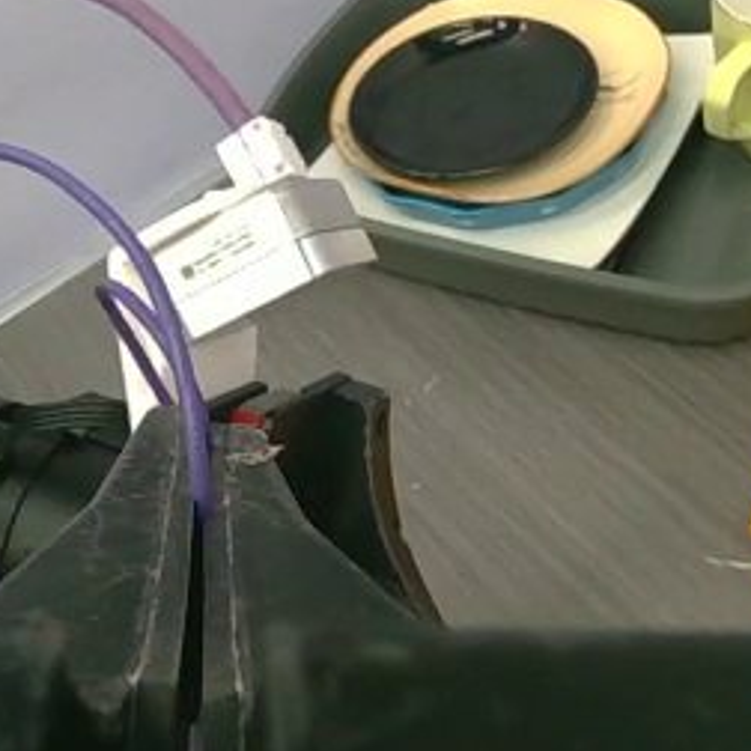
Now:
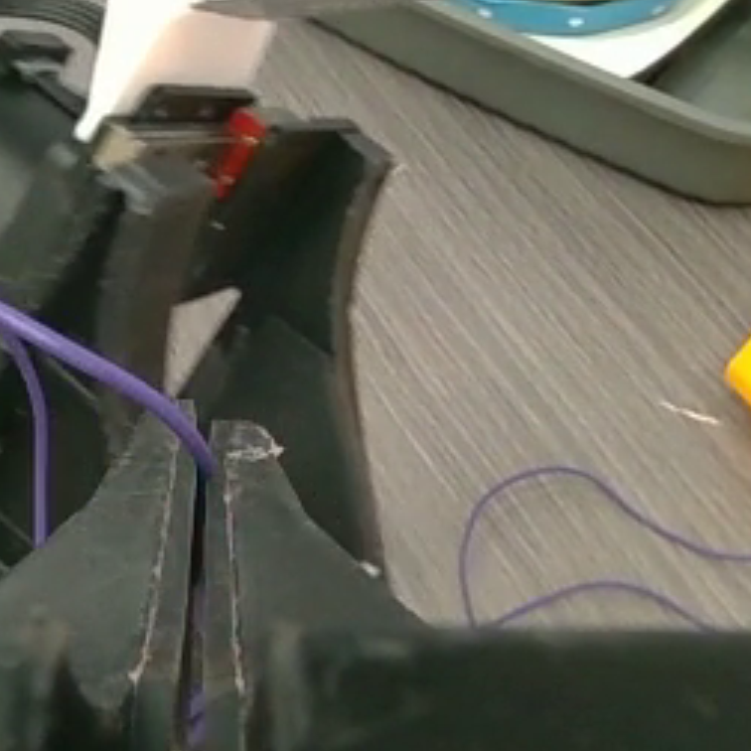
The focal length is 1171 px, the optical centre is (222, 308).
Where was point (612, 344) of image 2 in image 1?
[652, 511]
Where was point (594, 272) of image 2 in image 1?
[623, 442]
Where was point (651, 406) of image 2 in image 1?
[698, 565]
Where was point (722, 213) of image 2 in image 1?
[726, 349]
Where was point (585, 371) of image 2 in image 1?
[633, 544]
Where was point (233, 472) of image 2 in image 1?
on the gripper
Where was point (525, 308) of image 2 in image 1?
[569, 494]
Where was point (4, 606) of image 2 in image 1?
on the gripper
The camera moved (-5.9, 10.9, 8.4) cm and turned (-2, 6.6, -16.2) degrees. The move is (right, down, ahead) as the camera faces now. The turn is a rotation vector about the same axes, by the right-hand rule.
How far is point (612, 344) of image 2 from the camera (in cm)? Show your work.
In image 1: (652, 511)
Lens distortion: small
With the camera's turn undone = (652, 511) rotated by (2, -6.6, 16.2) degrees = (440, 553)
Disparity in y = 553 - 344 = 209 px
Pixels from centre = 553 - 308 = 245 px
Depth = (focal length * move down - pixels from centre * move ahead) / disparity = (1171 * 10.9 - 245 * 8.4) / 209 = (12763.9 - 2058) / 209 = 10705.9 / 209 = 51.2 cm
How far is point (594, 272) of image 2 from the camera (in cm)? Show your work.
In image 1: (623, 442)
Lens distortion: small
With the camera's turn undone = (623, 442) rotated by (2, -6.6, 16.2) degrees = (432, 482)
Disparity in y = 482 - 272 = 210 px
Pixels from centre = 482 - 308 = 174 px
Depth = (focal length * move down - pixels from centre * move ahead) / disparity = (1171 * 10.9 - 174 * 8.4) / 210 = (12763.9 - 1461.6) / 210 = 11302.3 / 210 = 53.8 cm
